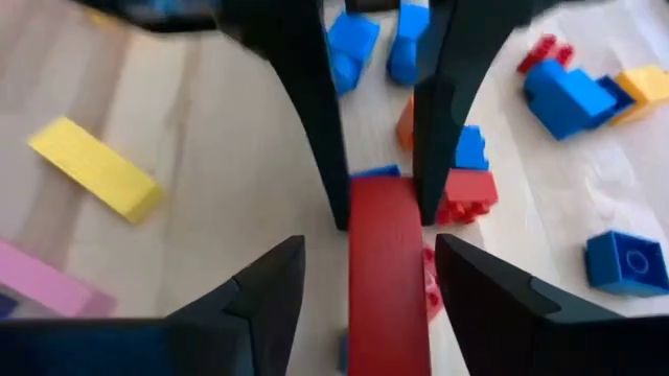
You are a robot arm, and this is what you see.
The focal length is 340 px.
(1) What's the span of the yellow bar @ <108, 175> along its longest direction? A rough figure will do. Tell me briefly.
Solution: About 8 cm.
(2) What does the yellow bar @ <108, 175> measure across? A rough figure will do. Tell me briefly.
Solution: Somewhere near 2 cm.
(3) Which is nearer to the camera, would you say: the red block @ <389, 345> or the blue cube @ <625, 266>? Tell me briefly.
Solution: That's the red block.
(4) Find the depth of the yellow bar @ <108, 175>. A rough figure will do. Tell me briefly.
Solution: Maybe 18 cm.
